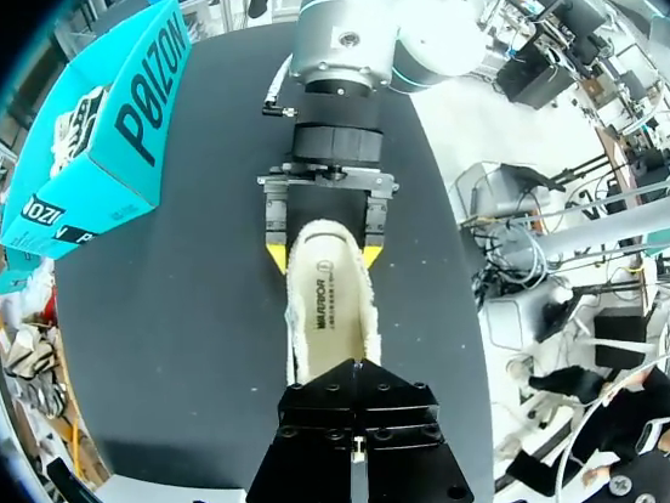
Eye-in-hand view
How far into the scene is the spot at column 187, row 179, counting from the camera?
Somewhere near 11.4 inches.
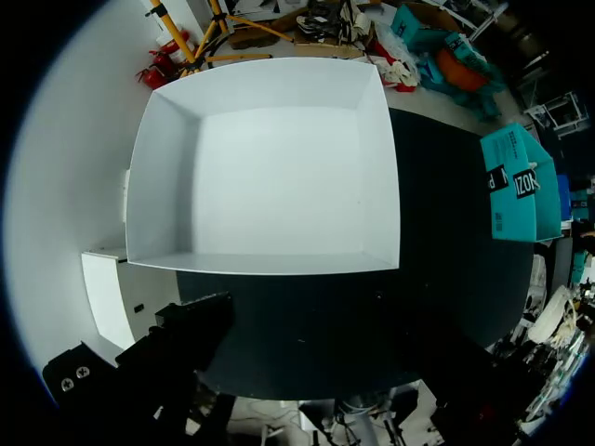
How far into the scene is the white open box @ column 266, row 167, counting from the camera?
Somewhere near 13.5 inches.
